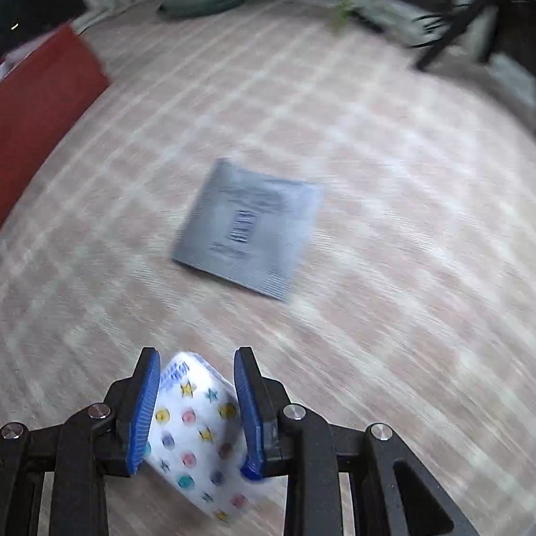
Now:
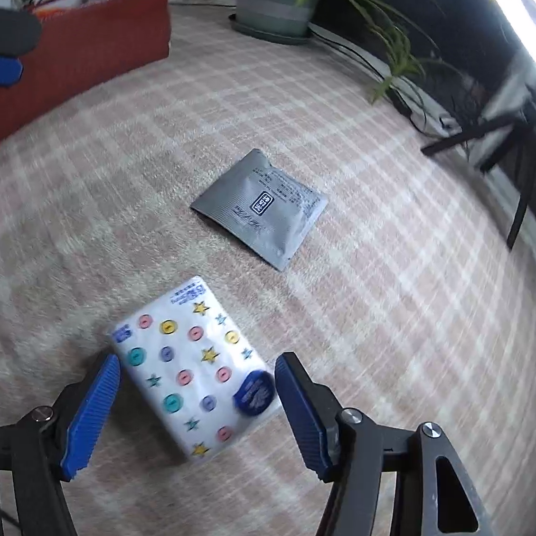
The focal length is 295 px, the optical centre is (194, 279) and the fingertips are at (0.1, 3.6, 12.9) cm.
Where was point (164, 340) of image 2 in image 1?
[163, 429]
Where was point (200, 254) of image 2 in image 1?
[193, 310]
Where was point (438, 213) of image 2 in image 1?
[457, 140]
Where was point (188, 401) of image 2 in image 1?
[199, 477]
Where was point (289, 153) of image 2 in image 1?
[262, 143]
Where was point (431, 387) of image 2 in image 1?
[491, 376]
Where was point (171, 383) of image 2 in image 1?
[179, 467]
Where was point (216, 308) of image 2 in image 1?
[206, 383]
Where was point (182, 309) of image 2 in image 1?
[170, 395]
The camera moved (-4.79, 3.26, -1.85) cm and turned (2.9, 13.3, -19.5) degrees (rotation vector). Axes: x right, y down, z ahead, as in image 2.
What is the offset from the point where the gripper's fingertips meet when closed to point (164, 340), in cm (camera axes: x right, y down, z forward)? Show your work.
In image 1: (163, 429)
Lens distortion: large, but it has little effect on this depth
With the camera's turn undone = (163, 429) rotated by (-2.9, -13.3, 19.5) degrees = (32, 427)
Parallax in x = 32 - 164 = -132 px
Pixels from centre = 32 - 194 = -162 px
Depth = (focal length * move right - pixels from centre * move ahead) / parallax = (295 * (-4.79) - (-162) * (-1.85)) / (-132) = (-1413.05 - 299.7) / (-132) = -1712.75 / (-132) = 13.0 cm
Right of the camera = (x - centre x) * depth / focal length = (164 - 194) * 13.0 / 295 = -1.3 cm
Down from the camera = (y - centre y) * depth / focal length = (340 - 279) * 13.0 / 295 = 2.7 cm
Offset = (right, down, depth) - fingertips = (-1.3, 2.7, 13.0) - (0.1, 3.6, 12.9) = (-1.4, -0.9, 0.1) cm
Would the fingertips close on that exact spot? yes
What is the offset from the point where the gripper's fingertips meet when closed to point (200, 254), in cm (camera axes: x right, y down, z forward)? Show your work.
In image 1: (193, 310)
Lens distortion: small
With the camera's turn undone = (193, 310) rotated by (-2.9, -13.3, 19.5) degrees = (111, 312)
Parallax in x = 111 - 200 = -89 px
Pixels from centre = 111 - 194 = -83 px
Depth = (focal length * move right - pixels from centre * move ahead) / parallax = (295 * (-4.79) - (-83) * (-1.85)) / (-89) = (-1413.05 - 153.55) / (-89) = -1566.6 / (-89) = 17.6 cm
Right of the camera = (x - centre x) * depth / focal length = (200 - 194) * 17.6 / 295 = 0.4 cm
Down from the camera = (y - centre y) * depth / focal length = (254 - 279) * 17.6 / 295 = -1.5 cm
Offset = (right, down, depth) - fingertips = (0.4, -1.5, 17.6) - (0.1, 3.6, 12.9) = (0.3, -5.1, 4.7) cm
Would the fingertips close on that exact spot? no
